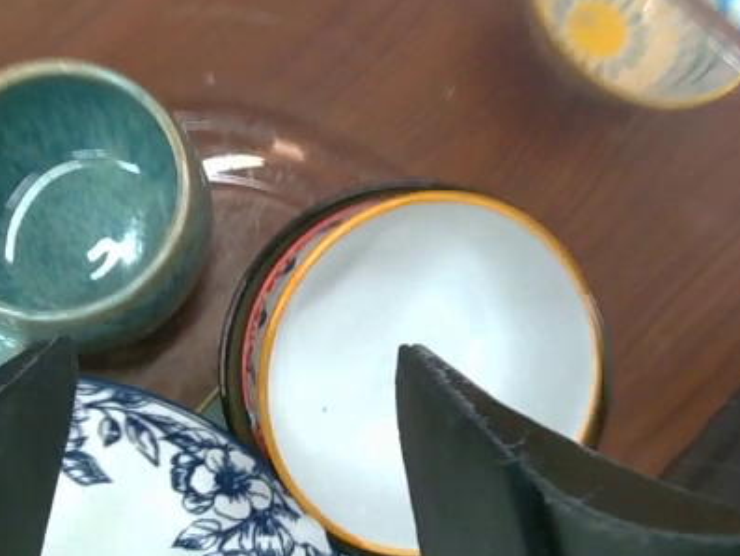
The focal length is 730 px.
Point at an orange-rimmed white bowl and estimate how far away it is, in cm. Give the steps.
Pixel: (453, 273)
Opposite edges: (275, 466), (570, 255)
Size in pixels = sqrt((570 - 275)^2 + (466 - 255)^2) = 363 px
True size: about 11.4 cm
Distance = focal length * true size / size in pixels = 730 * 11.4 / 363 = 22.9 cm
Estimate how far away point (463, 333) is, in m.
0.245
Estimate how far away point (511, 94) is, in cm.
38.0
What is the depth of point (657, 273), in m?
0.368
